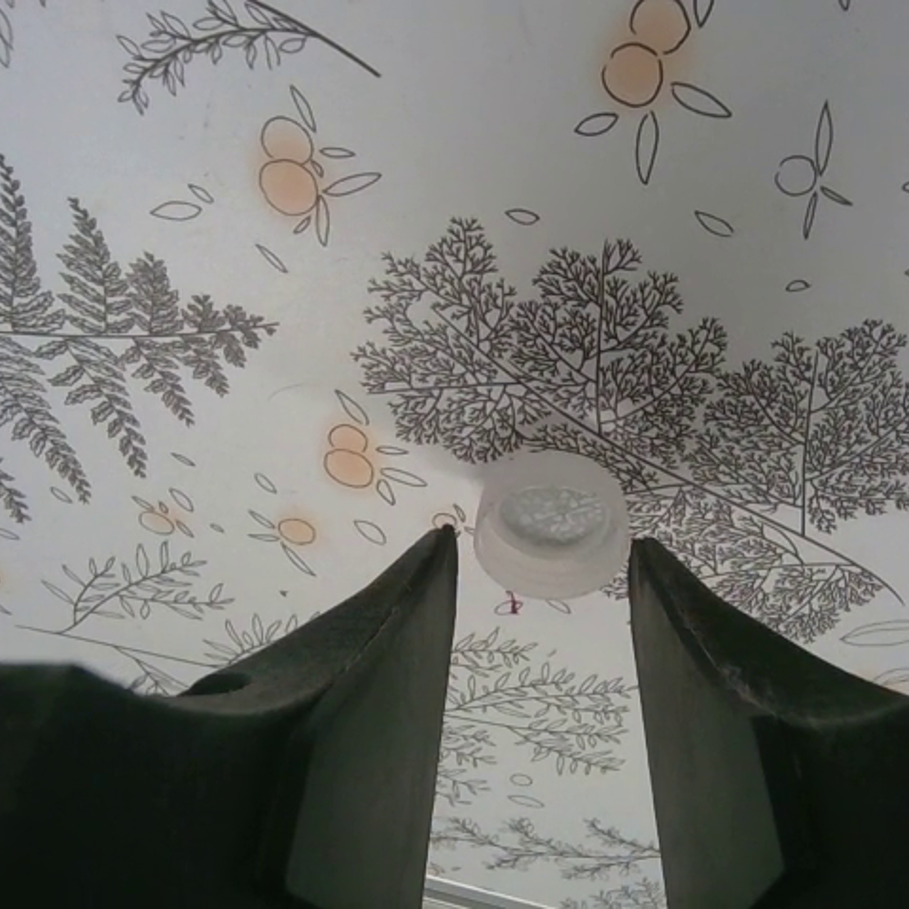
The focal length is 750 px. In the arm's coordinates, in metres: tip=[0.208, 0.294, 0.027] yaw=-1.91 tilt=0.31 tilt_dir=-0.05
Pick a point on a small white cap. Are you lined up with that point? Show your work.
Small white cap: pixel (552, 525)
Going straight down, the gripper lands at: (549, 502)
Offset right in the image: about 0.000 m
Offset up in the image: about -0.006 m
Image right, in the arm's axes = (cos(yaw), sin(yaw)) = (cos(-1.91), sin(-1.91)) = (-0.333, -0.943)
Image up, in the arm's axes = (-sin(yaw), cos(yaw)) = (0.943, -0.333)
Move = offset right * image right + offset up * image up = 0.000 * (-0.333, -0.943) + (-0.006) * (0.943, -0.333) = (-0.006, 0.002) m
Target = tip + move = (0.208, 0.294) + (-0.006, 0.002) = (0.202, 0.296) m
Distance to move = sqrt((-0.006)^2 + 0.002^2) = 0.006 m
Lined up (within 0.02 m)? 0.006 < 0.02, so yes
